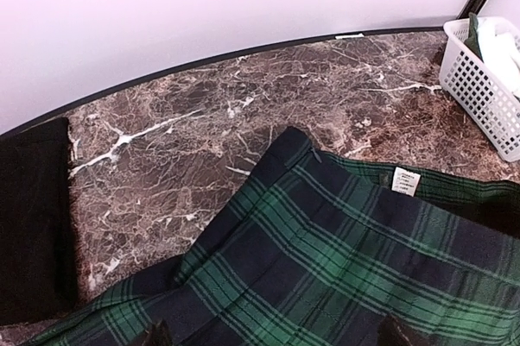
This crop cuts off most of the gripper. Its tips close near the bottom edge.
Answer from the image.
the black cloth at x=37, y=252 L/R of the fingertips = left
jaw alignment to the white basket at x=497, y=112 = right by 13.3 in, then up by 1.5 in
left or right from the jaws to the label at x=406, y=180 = right
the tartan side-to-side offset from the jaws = right by 0.3 in
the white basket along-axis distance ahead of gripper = 11.6 in
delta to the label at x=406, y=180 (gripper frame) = right by 6.0 in, then down by 1.7 in, then forward by 8.8 in
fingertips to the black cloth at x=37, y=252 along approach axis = 4.1 in
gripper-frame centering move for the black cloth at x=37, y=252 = left by 8.8 in, then down by 2.6 in
